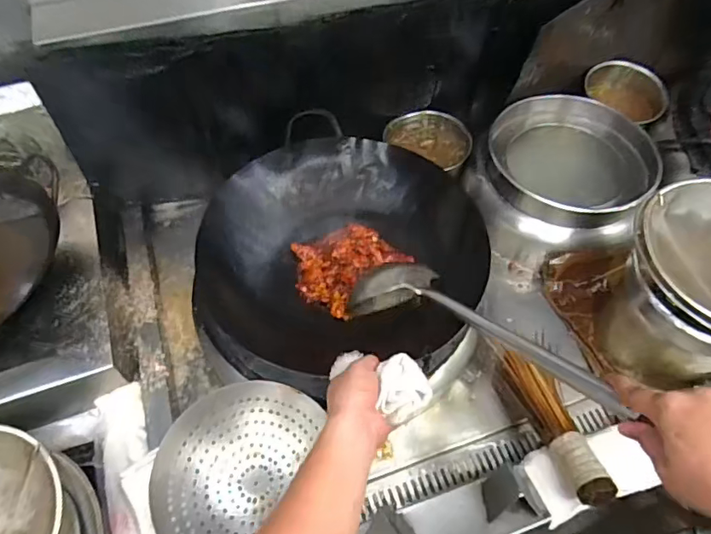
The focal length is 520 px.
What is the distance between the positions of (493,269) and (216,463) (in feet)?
1.87

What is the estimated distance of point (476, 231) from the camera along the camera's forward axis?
30.43 inches

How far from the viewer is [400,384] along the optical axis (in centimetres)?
57.8

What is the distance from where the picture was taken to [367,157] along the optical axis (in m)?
0.87

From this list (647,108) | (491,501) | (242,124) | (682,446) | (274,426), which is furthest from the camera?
(647,108)

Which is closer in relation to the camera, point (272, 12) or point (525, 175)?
point (272, 12)

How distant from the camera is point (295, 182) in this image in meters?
0.86

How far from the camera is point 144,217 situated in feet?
3.17

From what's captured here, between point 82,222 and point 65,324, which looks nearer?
point 65,324

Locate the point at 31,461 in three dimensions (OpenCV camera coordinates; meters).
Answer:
(-0.424, 0.256, 0.677)

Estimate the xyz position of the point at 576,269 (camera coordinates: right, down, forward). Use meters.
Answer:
(0.389, 0.005, 0.907)

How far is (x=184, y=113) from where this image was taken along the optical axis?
2.556ft

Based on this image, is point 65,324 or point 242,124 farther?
point 242,124

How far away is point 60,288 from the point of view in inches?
30.92

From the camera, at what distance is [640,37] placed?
988mm

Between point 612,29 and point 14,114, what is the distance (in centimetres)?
102.2

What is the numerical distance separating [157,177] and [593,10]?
81.9cm

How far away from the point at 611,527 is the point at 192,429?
983 millimetres

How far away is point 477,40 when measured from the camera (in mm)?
911

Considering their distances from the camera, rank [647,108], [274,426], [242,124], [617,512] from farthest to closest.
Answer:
[617,512]
[647,108]
[242,124]
[274,426]

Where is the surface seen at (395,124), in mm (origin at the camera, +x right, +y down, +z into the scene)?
(76, -273, 987)

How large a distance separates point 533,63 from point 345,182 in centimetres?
40.0

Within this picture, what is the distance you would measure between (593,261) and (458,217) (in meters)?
0.30
